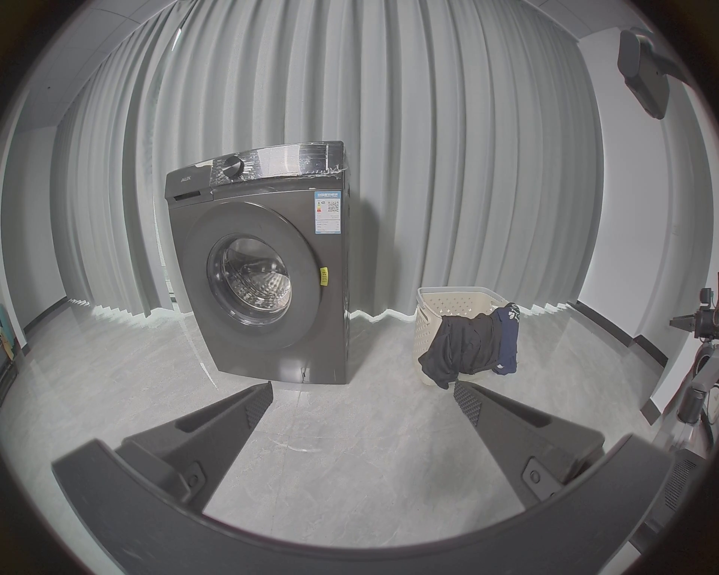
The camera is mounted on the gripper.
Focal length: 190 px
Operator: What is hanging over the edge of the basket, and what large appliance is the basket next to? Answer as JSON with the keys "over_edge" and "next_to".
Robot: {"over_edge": "dark clothes", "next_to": "washing machine"}
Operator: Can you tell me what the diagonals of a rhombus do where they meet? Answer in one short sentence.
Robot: They bisect each other at right angles.
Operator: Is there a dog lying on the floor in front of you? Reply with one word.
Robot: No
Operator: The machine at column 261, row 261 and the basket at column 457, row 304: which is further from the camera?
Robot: The basket.
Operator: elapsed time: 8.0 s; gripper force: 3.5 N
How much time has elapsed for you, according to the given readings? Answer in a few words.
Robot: 8.0 s
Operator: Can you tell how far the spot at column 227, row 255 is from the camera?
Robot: 58.2 cm.
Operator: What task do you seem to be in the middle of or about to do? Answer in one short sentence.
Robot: I seem to be doing the laundry, probably moving clothes between the basket and the washing machine.
